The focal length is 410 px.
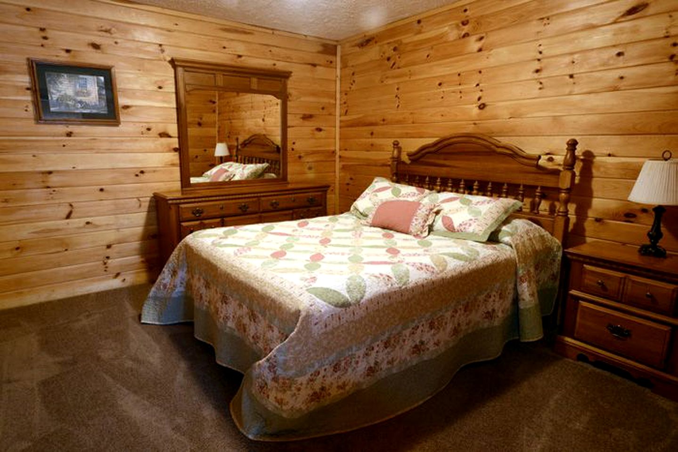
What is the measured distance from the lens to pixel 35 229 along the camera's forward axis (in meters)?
2.96

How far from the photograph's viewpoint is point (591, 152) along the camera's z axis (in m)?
2.45

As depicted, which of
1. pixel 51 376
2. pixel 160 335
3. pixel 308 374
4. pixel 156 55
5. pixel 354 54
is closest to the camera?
pixel 308 374

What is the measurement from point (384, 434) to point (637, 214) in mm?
1862

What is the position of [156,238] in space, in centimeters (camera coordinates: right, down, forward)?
(-154, 11, 347)

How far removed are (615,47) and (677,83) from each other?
38cm

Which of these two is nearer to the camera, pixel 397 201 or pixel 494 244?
pixel 494 244

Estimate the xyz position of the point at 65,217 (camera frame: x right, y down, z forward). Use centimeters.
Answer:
(-203, -6, 305)

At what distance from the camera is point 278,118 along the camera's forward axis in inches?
157

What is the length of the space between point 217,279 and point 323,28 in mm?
2725

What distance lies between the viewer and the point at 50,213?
2992mm

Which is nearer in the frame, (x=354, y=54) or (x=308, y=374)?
(x=308, y=374)

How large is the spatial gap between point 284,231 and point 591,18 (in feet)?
7.22

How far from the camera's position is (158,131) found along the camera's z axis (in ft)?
10.9

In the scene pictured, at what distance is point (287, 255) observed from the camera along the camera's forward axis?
2.07 metres

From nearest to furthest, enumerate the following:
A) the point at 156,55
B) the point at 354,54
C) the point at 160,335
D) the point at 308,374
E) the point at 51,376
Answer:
1. the point at 308,374
2. the point at 51,376
3. the point at 160,335
4. the point at 156,55
5. the point at 354,54

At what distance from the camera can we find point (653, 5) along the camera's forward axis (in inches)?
84.6

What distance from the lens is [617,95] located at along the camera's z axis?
2316mm

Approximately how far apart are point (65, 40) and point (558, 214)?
3.49 m

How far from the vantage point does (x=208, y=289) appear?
7.29ft

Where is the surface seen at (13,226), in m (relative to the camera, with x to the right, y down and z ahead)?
(-2.28, 0.00, 2.88)

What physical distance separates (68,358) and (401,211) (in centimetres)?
211

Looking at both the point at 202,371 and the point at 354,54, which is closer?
the point at 202,371
